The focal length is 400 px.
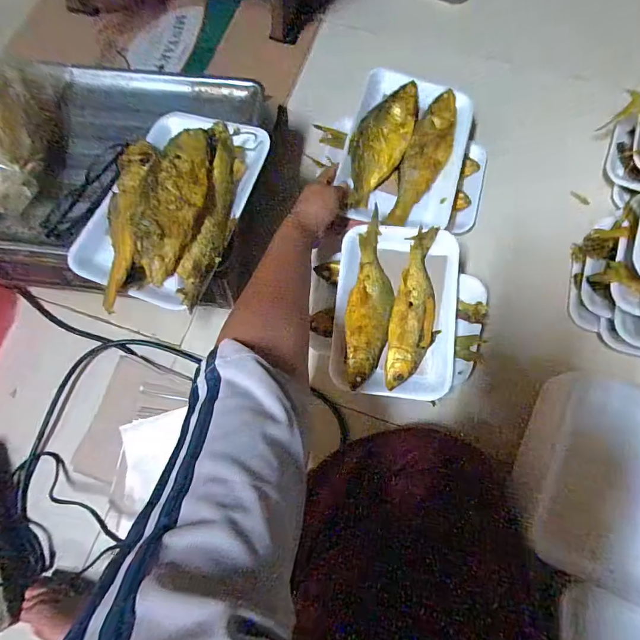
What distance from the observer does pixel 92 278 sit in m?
0.42

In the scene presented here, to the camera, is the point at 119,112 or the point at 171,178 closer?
the point at 171,178

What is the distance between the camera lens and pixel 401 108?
52.1cm

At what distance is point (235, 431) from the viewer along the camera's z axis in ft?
0.75

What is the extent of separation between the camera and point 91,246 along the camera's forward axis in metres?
0.42

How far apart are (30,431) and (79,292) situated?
18.7 centimetres

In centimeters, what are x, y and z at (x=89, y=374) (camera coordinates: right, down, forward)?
(-29.8, 7.0, 52.5)

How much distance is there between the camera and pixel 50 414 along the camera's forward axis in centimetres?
50.9

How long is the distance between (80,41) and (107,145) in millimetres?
371

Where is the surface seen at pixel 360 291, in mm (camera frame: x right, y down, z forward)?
(45, -32, 452)

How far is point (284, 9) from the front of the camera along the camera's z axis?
649 millimetres

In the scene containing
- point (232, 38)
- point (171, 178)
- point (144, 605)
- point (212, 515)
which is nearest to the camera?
point (144, 605)

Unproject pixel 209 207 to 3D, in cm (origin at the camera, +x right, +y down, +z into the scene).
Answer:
(-10.8, -11.0, 39.6)

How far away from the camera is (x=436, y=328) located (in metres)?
0.45

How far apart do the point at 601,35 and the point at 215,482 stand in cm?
87.3

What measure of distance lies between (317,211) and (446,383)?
0.751 ft

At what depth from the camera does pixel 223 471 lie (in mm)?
204

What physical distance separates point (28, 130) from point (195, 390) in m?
0.39

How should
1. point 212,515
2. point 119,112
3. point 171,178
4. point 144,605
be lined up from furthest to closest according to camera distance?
point 119,112 → point 171,178 → point 212,515 → point 144,605

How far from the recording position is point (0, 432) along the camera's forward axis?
0.51 m

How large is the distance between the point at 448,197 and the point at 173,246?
331mm

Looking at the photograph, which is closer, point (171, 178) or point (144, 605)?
point (144, 605)
